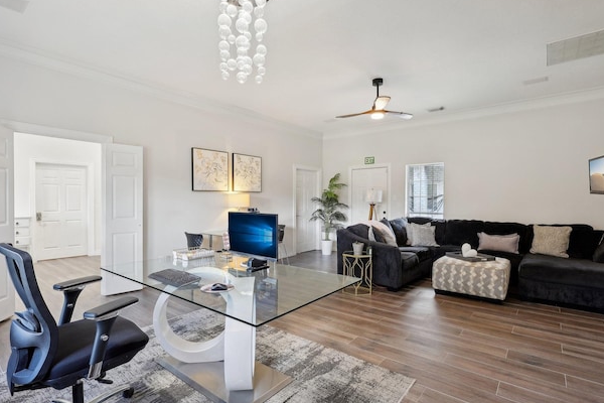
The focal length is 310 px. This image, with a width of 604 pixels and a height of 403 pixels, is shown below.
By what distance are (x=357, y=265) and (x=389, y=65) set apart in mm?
2677

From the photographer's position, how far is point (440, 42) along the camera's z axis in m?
3.25

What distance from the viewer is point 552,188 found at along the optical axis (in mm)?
5049

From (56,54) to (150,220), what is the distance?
223 cm

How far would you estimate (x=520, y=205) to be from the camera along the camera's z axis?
17.4 ft

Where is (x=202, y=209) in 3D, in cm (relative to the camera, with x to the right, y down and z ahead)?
(-162, 12, 512)

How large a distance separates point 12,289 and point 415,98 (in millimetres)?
5826

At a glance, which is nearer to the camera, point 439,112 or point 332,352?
point 332,352

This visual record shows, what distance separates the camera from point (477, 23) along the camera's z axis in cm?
289

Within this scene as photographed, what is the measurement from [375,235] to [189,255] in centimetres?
298

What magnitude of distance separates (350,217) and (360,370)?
529 cm

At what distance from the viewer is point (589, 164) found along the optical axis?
4259 millimetres

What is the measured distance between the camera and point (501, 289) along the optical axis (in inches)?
147

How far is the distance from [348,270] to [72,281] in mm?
3386

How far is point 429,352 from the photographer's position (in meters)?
2.64

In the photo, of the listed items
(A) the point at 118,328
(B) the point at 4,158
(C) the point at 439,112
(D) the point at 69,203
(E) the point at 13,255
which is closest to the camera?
(E) the point at 13,255

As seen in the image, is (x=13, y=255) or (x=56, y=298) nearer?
(x=13, y=255)

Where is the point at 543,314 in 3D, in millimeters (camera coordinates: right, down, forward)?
(2677, 1256, 3490)

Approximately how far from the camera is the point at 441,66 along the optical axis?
385cm

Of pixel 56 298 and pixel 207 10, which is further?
pixel 56 298

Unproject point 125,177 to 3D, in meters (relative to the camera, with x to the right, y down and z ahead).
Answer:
(-2.33, -0.31, 4.14)

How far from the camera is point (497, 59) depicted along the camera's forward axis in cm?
365

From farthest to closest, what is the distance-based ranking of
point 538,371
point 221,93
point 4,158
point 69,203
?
point 69,203, point 221,93, point 4,158, point 538,371
